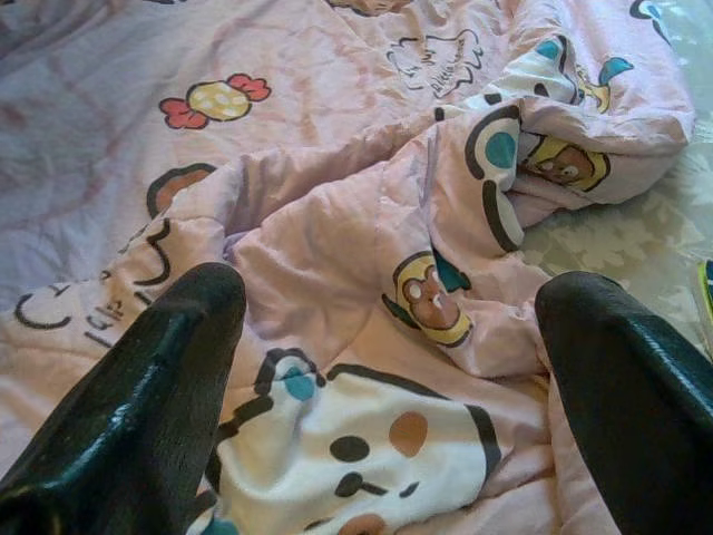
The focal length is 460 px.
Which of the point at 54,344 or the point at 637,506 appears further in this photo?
the point at 54,344

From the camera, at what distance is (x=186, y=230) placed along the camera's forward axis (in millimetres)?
304

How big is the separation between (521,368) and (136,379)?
289mm

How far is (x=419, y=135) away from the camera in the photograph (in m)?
0.39

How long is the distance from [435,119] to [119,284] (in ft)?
0.94

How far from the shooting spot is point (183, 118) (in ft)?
1.52

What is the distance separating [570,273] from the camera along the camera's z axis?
0.10 meters

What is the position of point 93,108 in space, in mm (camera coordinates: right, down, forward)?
(-255, -144, 430)

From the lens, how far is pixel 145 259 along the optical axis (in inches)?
12.04

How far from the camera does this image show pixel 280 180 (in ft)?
1.18

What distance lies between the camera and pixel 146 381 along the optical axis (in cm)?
6.1

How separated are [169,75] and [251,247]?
0.924 ft

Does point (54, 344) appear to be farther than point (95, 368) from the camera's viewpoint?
Yes

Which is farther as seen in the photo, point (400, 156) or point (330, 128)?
point (330, 128)

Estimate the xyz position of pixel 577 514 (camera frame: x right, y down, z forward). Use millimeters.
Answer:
(117, 138, 243)

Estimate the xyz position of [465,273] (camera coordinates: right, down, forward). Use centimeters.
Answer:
(8.0, 1.0, 35.1)

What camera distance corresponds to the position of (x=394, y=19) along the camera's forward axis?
0.62m

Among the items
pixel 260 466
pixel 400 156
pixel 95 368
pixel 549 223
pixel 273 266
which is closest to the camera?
pixel 95 368

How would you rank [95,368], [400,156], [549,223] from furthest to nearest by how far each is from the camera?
[549,223] → [400,156] → [95,368]

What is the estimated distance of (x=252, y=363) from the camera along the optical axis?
0.28 meters

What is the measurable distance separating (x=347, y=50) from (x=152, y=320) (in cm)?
56.7

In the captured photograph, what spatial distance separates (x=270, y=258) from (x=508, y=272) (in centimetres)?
17.9

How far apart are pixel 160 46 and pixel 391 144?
30.6 centimetres
